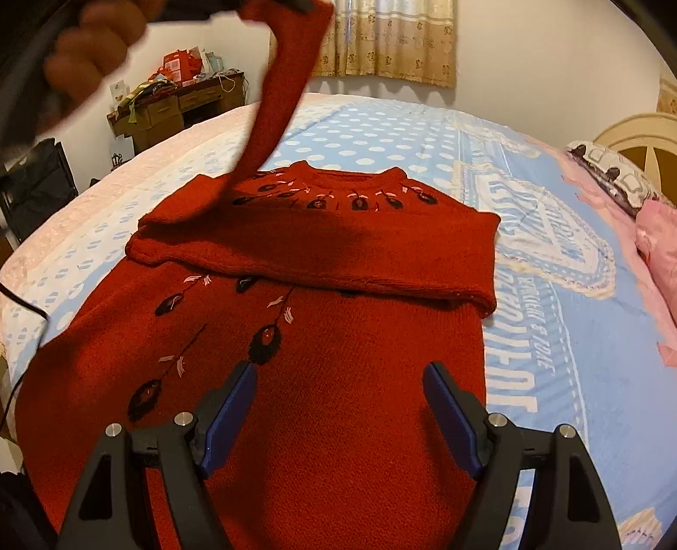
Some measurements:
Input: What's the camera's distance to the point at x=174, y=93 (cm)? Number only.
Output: 129.2
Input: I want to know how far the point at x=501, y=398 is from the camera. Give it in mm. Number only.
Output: 127
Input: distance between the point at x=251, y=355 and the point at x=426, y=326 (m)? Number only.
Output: 0.113
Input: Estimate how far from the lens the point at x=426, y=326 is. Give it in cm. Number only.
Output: 16.9
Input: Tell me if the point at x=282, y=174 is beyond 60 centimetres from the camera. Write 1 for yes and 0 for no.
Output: 0
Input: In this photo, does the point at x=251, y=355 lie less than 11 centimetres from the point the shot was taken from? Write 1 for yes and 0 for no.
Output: 0
